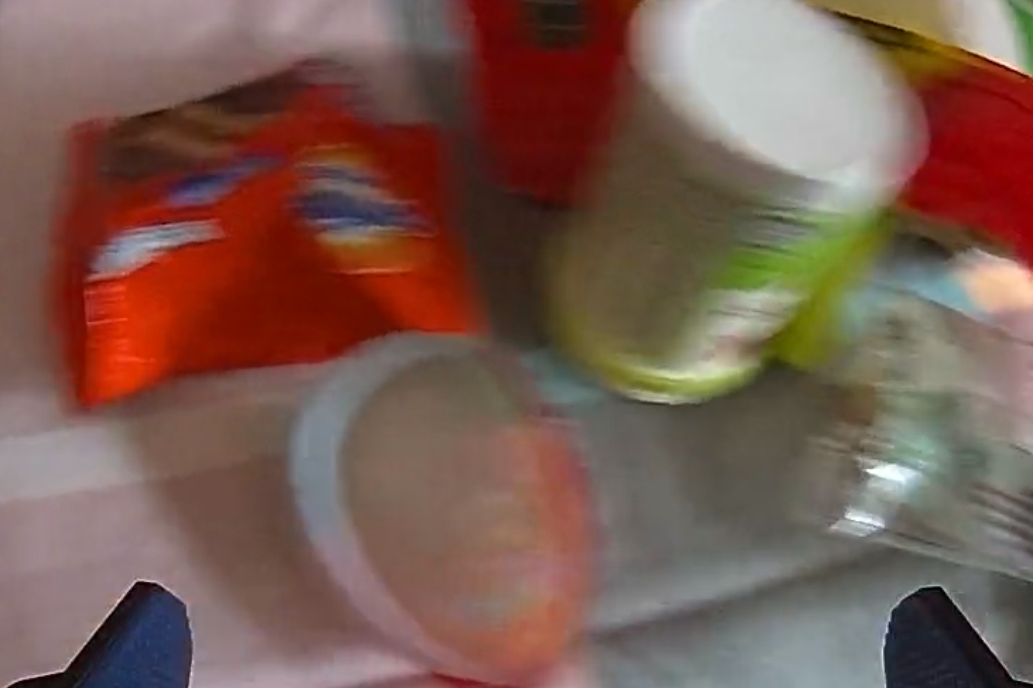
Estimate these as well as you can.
Suppose a sheet of paper hides the photo's left half. Would most of the green cup be hidden?

no

If this image were split down the middle into two tiles, which tile would hold the orange wrapper, right or left?

left

If you removed whichever of the orange wrapper or the green cup is further left in the image, which would remain?

the green cup

